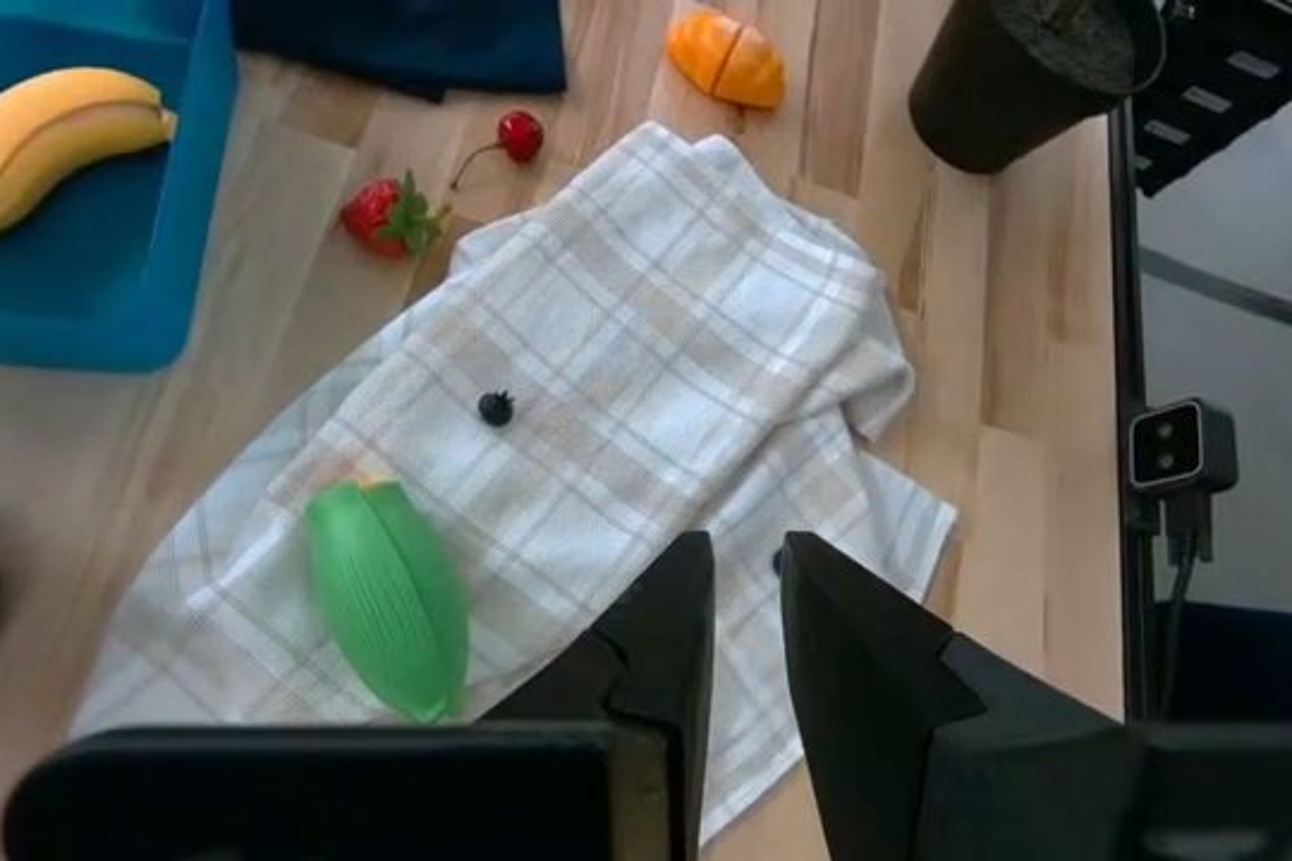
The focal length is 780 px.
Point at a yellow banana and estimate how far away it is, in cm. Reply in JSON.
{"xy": [75, 118], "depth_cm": 30.6}
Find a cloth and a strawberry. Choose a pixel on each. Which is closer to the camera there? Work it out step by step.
Cloth: at (427, 46), depth ≈ 39.2 cm
Strawberry: at (384, 216), depth ≈ 34.4 cm
Comparison: 34.4 < 39.2
Answer: strawberry
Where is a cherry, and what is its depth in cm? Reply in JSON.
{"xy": [522, 135], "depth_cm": 38.8}
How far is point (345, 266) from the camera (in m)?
0.355
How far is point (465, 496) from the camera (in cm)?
31.4
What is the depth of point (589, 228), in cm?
37.1
